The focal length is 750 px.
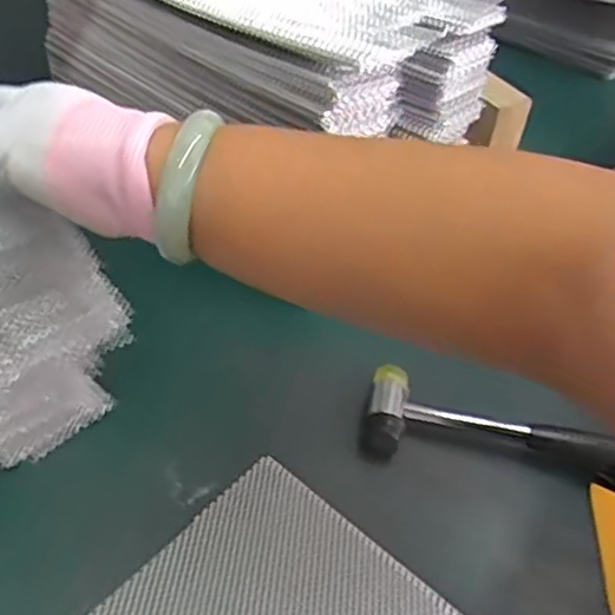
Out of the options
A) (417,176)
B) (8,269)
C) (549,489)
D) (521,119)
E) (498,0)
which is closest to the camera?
(417,176)

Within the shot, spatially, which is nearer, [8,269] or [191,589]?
[8,269]

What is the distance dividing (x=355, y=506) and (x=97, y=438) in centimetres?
16.5

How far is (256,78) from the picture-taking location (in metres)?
0.506

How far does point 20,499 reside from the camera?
443 mm

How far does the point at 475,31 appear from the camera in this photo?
0.544 m

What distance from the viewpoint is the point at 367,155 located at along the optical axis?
322 mm

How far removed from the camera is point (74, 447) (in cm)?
47.1

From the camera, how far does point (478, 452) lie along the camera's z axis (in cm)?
49.4

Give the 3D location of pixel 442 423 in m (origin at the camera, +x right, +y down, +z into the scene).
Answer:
(0.088, 0.075, 0.498)

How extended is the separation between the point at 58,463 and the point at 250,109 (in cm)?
26.7

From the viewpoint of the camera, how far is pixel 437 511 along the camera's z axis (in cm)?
46.1

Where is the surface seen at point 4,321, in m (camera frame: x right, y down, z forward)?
(-0.156, 0.007, 0.392)

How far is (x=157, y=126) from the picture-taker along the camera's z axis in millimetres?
331

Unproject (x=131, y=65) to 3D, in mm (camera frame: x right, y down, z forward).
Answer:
(-143, -197, 599)

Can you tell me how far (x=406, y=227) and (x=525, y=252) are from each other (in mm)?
50

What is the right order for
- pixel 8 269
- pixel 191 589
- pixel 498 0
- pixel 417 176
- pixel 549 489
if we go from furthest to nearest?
pixel 498 0 → pixel 549 489 → pixel 191 589 → pixel 8 269 → pixel 417 176

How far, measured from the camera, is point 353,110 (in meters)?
0.485

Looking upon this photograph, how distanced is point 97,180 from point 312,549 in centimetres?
24.0

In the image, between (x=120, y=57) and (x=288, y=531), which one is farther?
(x=120, y=57)

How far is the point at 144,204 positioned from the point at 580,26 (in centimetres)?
75.8

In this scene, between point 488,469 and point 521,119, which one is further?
point 521,119

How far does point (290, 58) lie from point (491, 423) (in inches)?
10.79
